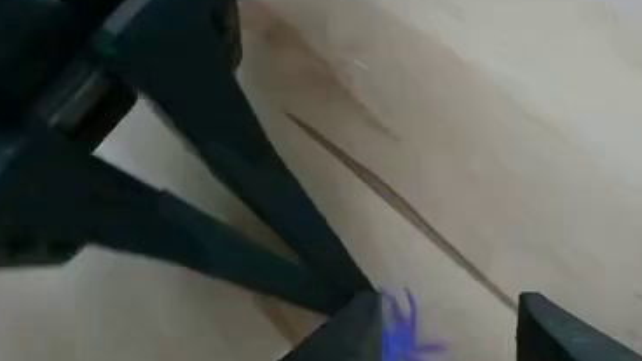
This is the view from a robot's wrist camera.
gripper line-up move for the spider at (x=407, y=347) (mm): left 10 / down 20
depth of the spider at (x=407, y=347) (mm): 137
